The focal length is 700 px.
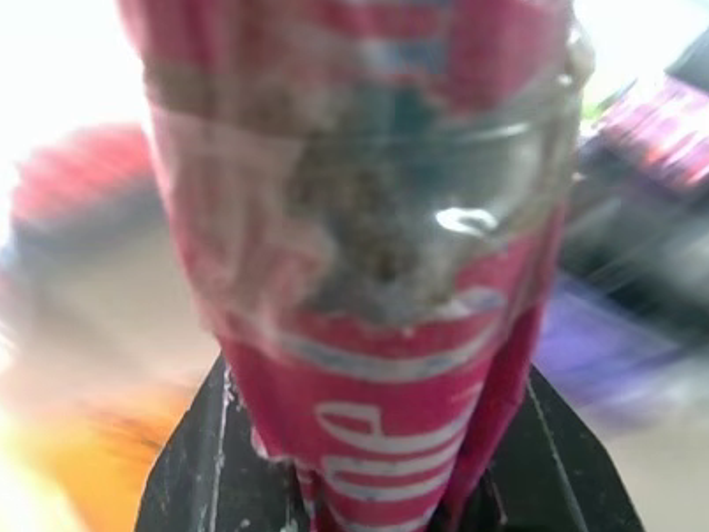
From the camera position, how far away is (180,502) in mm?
59

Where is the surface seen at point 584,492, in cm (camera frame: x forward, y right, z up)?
(6.3, 2.0, -2.0)

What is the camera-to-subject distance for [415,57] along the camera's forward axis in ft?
0.165

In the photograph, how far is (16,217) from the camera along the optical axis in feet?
1.051

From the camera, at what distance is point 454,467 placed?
6.3 centimetres

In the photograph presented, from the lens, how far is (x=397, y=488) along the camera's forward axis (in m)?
0.058

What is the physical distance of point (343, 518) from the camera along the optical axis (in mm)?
61

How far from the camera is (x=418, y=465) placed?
0.188 feet

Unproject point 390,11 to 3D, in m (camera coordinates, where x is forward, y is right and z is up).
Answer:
(0.048, 0.002, 0.017)

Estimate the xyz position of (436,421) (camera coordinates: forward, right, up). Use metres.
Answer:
(0.056, 0.006, -0.012)

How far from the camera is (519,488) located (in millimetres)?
62

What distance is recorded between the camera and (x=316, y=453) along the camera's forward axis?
0.188ft
